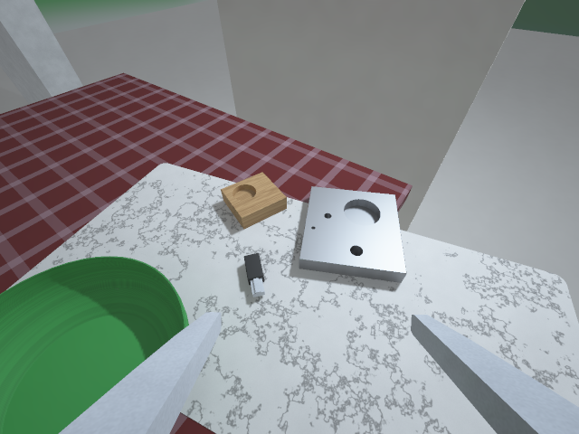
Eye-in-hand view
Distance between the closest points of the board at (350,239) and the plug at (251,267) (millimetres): 38 millimeters
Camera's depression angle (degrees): 48°
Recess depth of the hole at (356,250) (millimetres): 16 millimeters
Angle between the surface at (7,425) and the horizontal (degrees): 1°
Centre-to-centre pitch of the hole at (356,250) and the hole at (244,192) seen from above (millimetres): 152 millimeters
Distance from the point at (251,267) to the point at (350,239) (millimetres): 107 millimeters
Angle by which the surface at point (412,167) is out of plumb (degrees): 0°
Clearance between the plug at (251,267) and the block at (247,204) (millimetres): 47 millimeters
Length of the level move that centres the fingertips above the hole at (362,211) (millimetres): 186 millimeters
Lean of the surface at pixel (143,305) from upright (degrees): 57°
